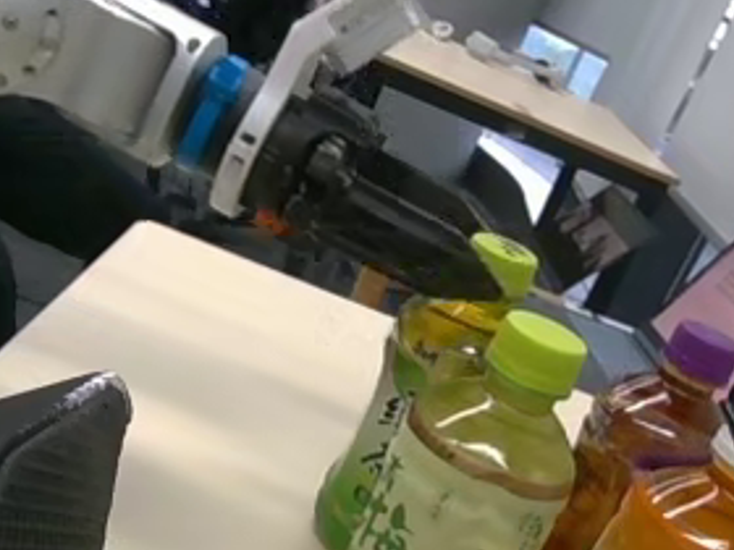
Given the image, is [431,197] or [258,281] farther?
[258,281]

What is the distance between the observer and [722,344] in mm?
416

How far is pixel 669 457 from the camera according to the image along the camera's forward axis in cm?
40.7

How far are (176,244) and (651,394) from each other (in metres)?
0.404

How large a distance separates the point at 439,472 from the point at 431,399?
0.027 metres

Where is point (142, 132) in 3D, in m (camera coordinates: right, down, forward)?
(-0.085, -0.054, 0.397)

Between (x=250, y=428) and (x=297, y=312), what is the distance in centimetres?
17.2

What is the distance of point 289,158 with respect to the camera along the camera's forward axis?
38.7 cm

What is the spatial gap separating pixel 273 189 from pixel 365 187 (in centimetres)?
3.5

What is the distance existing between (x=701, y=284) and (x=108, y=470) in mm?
1380

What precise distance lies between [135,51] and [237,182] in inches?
2.39

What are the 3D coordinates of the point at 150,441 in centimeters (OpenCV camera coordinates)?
(-10.1, 7.9, 48.6)

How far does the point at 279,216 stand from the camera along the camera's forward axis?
0.398 m

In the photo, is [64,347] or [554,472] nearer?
[554,472]

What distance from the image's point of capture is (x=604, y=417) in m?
0.431

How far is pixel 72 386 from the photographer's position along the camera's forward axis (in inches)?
3.60

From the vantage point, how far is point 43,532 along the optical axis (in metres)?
0.079

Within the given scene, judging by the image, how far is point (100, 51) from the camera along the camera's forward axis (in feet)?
1.261

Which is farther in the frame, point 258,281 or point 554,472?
point 258,281

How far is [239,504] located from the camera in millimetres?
465

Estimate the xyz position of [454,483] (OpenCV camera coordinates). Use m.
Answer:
(0.029, 0.069, 0.335)
